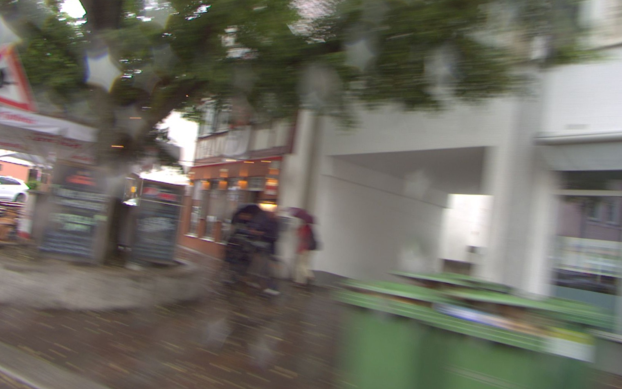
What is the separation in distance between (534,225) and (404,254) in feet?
19.1

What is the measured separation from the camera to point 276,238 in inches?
309

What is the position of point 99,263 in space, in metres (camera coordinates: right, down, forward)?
(-2.87, 0.91, 5.43)

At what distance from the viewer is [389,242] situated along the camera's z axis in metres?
11.4

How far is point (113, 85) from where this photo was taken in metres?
6.44

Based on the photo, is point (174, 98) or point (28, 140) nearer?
point (174, 98)

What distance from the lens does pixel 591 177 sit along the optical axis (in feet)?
22.4

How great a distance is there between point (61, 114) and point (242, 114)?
3.44m

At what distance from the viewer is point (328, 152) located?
9.76m

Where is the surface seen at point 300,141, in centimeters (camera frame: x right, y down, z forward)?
(-27, -130, 1039)

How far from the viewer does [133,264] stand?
5.96 meters

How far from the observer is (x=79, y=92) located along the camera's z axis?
8.35 meters

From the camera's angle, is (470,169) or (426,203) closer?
(470,169)

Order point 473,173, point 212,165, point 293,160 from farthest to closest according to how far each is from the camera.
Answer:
point 212,165 → point 293,160 → point 473,173

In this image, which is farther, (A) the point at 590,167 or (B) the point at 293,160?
(B) the point at 293,160

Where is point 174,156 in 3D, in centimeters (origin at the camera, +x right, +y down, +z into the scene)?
(-257, -68, 764)

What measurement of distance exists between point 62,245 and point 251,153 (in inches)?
264

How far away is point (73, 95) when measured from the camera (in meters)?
6.90

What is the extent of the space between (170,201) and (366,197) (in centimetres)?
559

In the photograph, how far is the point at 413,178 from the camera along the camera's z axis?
11.1 meters

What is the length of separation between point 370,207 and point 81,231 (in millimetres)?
7231

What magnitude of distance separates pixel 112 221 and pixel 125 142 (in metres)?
1.22

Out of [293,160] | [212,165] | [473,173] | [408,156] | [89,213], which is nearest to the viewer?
[89,213]
